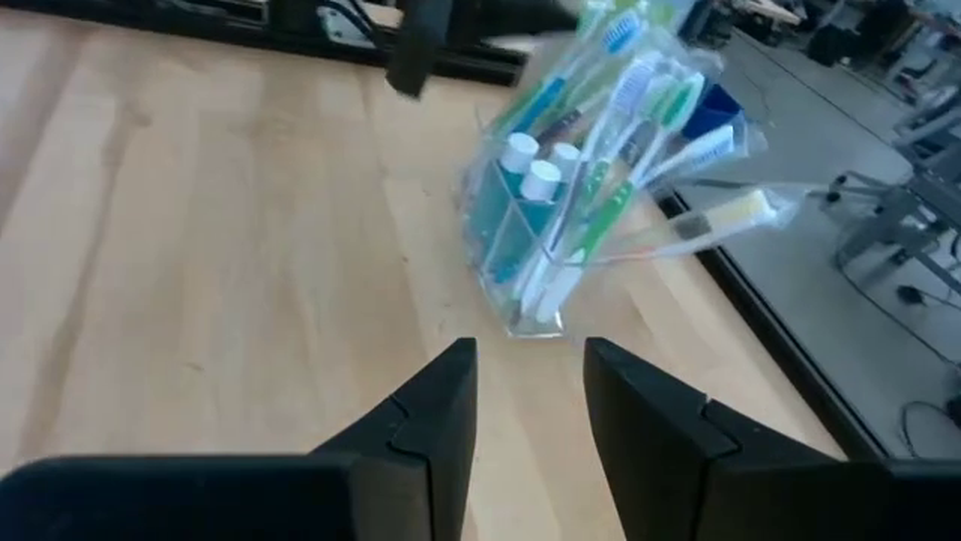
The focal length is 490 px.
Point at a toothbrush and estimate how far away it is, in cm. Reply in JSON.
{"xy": [676, 107], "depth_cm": 27.2}
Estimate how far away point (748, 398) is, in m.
0.376
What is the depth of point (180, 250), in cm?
30.9
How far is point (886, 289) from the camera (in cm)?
237.5
